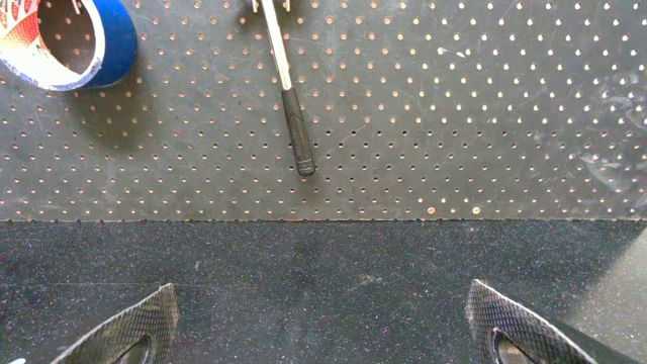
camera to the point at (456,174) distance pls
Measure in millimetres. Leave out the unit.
347
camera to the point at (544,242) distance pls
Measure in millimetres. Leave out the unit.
341
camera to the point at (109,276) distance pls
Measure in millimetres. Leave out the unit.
306
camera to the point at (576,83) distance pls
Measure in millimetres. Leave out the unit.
304
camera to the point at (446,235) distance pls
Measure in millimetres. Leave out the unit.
353
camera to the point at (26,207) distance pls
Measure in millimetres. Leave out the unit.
373
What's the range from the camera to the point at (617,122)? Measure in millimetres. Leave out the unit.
322
